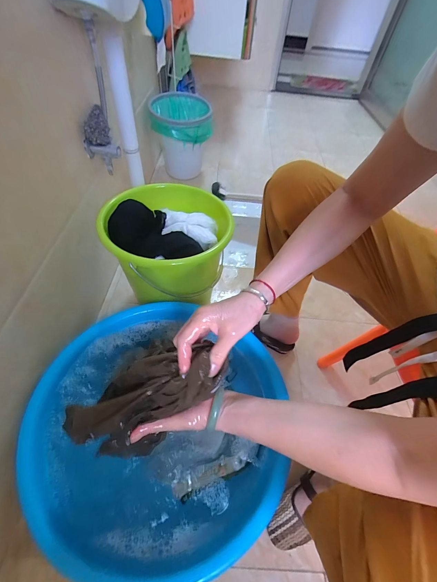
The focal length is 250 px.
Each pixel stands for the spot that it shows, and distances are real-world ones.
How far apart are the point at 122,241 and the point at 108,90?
391 mm

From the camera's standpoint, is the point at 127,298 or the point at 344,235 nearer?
the point at 344,235

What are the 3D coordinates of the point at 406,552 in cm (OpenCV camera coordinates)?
(16.4, 23.0, 20.5)

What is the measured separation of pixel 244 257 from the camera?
1.003 metres

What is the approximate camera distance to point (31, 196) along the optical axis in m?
0.510

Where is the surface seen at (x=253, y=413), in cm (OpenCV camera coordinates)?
(4.6, 15.9, 31.4)

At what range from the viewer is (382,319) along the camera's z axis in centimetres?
45.7

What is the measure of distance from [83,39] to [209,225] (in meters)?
0.437

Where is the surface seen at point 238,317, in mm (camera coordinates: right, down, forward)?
(25, 35, 314)

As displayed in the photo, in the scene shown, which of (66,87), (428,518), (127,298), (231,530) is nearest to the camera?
(428,518)

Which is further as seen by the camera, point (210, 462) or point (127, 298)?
point (127, 298)

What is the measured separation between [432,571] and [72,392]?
57.0 cm

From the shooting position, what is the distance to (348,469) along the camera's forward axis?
0.787 feet

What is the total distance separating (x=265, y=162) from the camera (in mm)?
1454

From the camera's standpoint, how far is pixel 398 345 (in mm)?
402

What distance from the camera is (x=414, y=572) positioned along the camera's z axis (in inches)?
7.50

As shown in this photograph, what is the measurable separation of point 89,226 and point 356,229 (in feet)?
2.036

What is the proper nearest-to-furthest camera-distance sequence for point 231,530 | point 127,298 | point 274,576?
1. point 231,530
2. point 274,576
3. point 127,298

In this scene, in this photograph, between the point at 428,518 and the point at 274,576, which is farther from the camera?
the point at 274,576

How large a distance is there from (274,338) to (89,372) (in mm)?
479

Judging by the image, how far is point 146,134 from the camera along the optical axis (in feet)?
3.993

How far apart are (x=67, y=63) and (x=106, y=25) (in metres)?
0.110

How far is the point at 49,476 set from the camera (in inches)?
16.66
